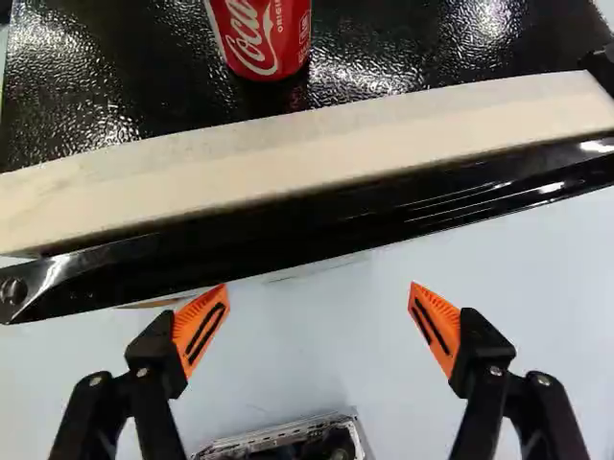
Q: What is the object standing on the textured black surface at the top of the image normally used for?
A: Holding a drink
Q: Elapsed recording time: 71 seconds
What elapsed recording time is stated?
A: 71 seconds
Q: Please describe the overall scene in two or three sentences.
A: Two gripper fingers extend into the view from the bottom, above a pale, smooth surface. A long, light-coloured strip with a glossy black edge crosses the view at a slant. Beyond it, a beverage can stands on a shiny, textured black surface.
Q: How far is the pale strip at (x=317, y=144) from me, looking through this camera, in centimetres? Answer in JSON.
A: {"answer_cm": 14.1}
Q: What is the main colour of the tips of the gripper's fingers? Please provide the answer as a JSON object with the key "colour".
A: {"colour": "orange"}
